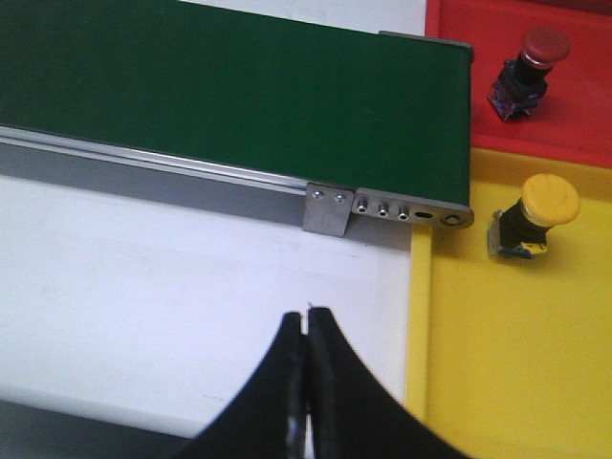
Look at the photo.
### Moving sideways, through which edge could the yellow tray at (509, 378) leave the frame only after the longer trip: left or right?
Left.

### In a list sorted by decreasing x-coordinate, would an object exactly at the image centre come before or after the red tray at (568, 128)?
After.

